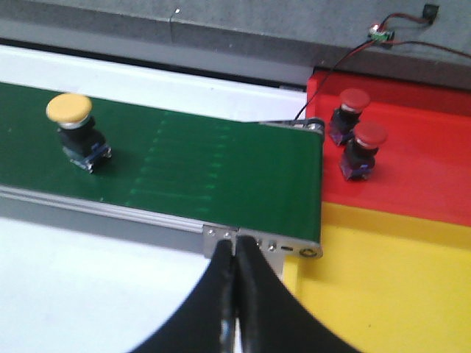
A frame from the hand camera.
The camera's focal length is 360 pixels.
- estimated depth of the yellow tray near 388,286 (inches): 15.1
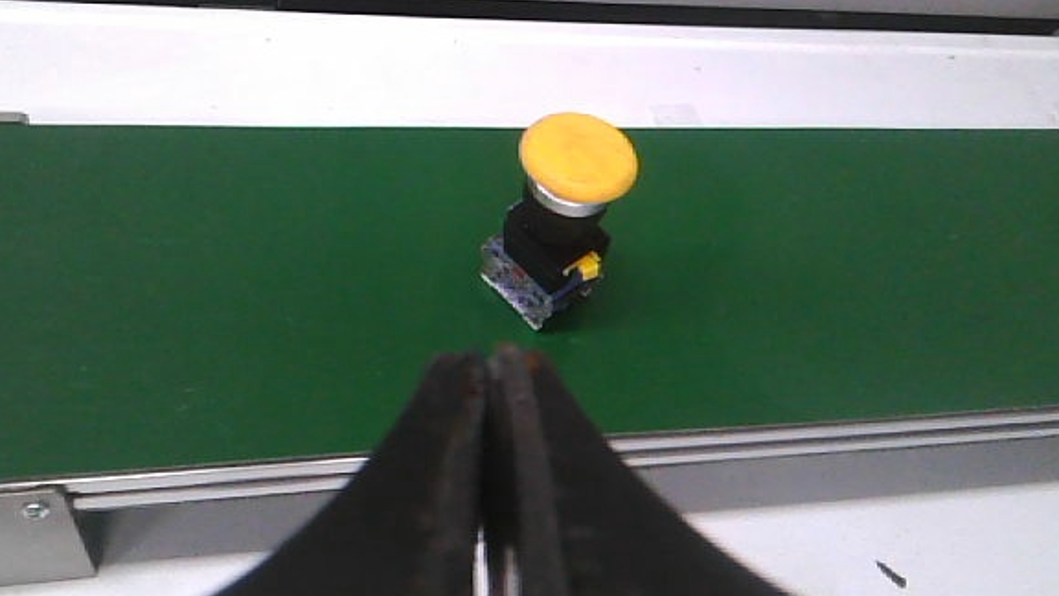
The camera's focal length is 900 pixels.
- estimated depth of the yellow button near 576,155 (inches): 11.0
